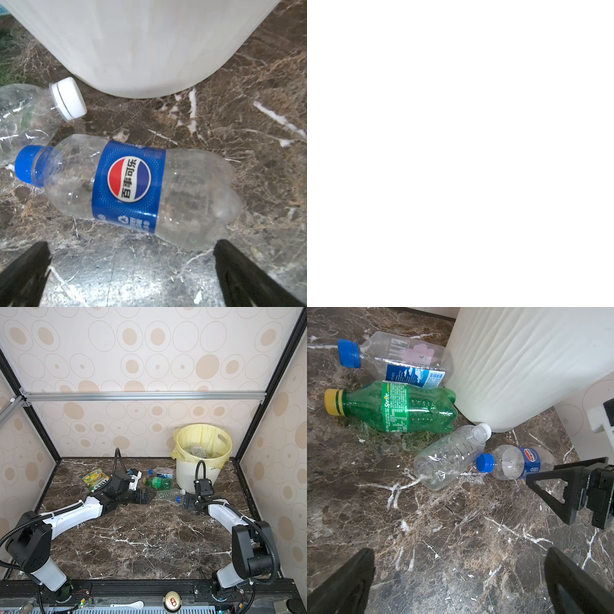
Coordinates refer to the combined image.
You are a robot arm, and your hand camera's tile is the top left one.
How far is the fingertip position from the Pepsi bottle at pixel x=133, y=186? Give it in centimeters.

3.2 centimeters

